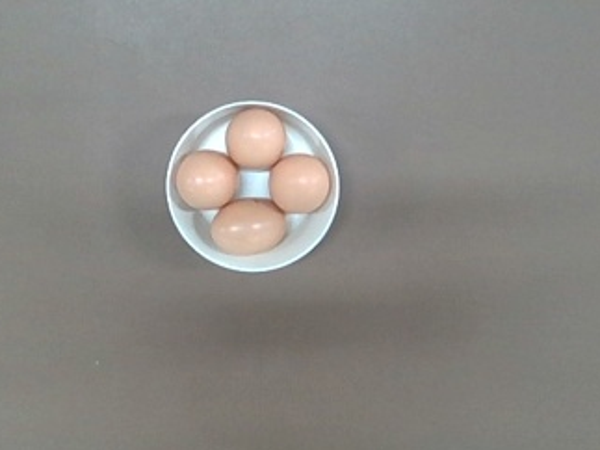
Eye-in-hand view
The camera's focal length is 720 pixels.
Q1. Which way should a virtual pan shift the view, right or left, so that the white bowl @ (207, 134) drifts toward the centre?
A: right B: left
A1. B

Q2. Which of the white bowl @ (207, 134) or the brown egg @ (247, 227) would leave less free room in a box after being packed?
A: the white bowl B: the brown egg
A2. A

